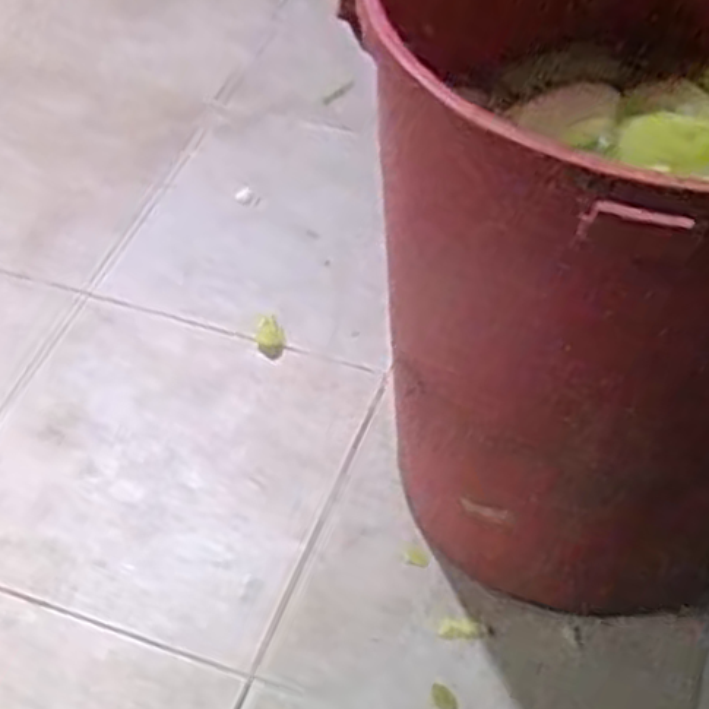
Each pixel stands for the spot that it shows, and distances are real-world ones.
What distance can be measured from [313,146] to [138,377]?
0.425m

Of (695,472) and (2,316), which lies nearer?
(695,472)

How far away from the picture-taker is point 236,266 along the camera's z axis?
49.46 inches

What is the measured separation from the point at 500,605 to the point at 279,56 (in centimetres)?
92.4

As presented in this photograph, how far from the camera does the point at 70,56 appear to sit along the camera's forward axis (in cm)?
158.9

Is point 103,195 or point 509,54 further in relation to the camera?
point 103,195

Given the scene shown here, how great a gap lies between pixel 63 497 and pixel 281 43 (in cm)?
81.5

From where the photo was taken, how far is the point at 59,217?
4.396 ft

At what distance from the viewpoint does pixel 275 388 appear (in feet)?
3.701

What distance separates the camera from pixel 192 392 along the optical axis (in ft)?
3.727

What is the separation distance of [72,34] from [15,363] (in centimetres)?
64.8

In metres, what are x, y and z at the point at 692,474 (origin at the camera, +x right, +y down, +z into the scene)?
(0.284, 0.103, 0.838)

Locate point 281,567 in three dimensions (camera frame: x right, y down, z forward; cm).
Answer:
(-7.4, 21.5, 98.0)

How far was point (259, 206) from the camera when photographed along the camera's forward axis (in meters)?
1.329

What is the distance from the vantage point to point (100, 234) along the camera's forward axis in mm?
1312

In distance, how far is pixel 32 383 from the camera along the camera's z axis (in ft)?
3.759

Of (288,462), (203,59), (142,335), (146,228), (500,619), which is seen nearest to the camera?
(500,619)

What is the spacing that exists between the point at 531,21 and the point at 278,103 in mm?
563

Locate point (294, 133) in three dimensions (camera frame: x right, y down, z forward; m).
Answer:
(-0.081, -0.284, 1.406)

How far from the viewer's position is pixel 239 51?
1.586 metres

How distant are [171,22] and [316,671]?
1102 mm

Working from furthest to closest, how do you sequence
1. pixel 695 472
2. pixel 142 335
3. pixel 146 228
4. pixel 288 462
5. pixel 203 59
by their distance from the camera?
pixel 203 59
pixel 146 228
pixel 142 335
pixel 288 462
pixel 695 472

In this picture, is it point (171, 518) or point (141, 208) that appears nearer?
point (171, 518)
